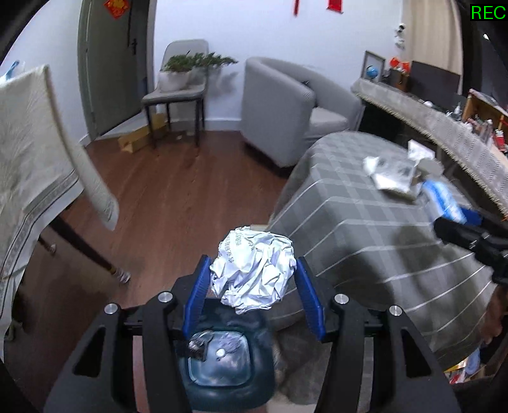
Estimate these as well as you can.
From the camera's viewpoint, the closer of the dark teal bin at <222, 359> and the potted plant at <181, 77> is the dark teal bin.
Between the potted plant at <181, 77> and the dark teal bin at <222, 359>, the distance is 56.3 inches.
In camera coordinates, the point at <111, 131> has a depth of 64.0 inches.
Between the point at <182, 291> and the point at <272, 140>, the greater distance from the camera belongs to the point at <272, 140>.
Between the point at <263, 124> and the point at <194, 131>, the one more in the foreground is the point at <263, 124>.
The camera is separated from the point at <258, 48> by 43.9 inches.
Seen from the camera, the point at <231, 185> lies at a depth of 40.9 inches.
